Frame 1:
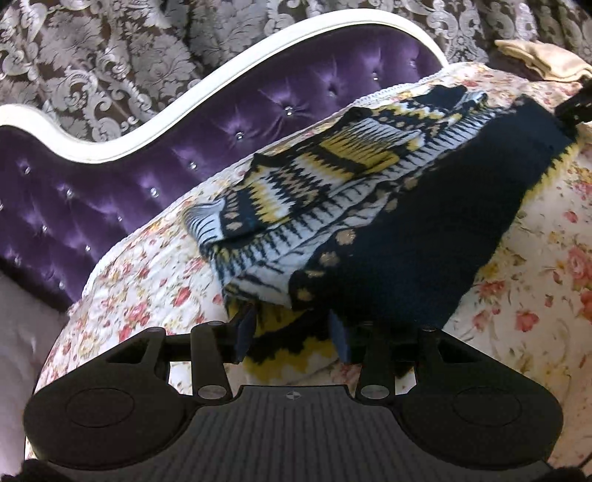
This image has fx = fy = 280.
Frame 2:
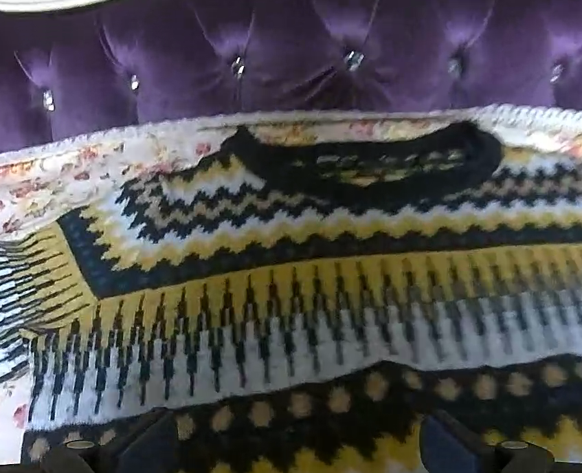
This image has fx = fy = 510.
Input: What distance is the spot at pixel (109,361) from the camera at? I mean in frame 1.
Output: Roughly 2.6 inches
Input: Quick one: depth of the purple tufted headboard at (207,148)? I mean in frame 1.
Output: Roughly 17.2 inches
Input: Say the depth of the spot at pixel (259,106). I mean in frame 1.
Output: Roughly 16.4 inches
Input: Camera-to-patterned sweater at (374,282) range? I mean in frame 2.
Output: Roughly 10.2 inches
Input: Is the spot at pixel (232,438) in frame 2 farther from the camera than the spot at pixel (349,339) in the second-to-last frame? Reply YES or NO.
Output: YES
